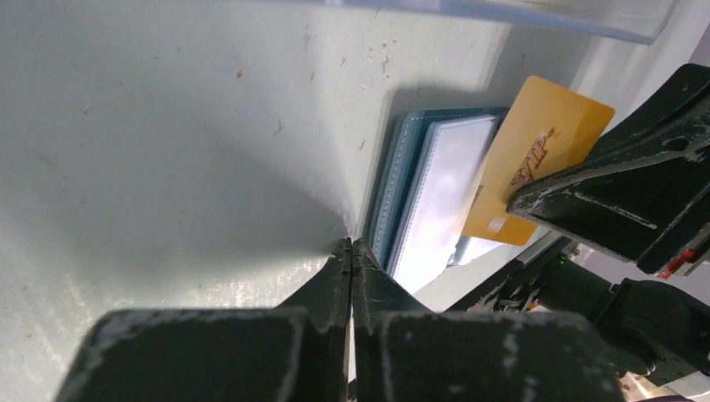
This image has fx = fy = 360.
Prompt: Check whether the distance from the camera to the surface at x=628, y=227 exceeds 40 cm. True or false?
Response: False

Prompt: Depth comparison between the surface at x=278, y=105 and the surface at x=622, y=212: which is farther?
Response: The surface at x=622, y=212

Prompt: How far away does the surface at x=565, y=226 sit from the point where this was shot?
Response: 19.5 cm

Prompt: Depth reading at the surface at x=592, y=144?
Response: 18.0 cm

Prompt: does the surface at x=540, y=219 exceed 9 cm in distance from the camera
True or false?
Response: True

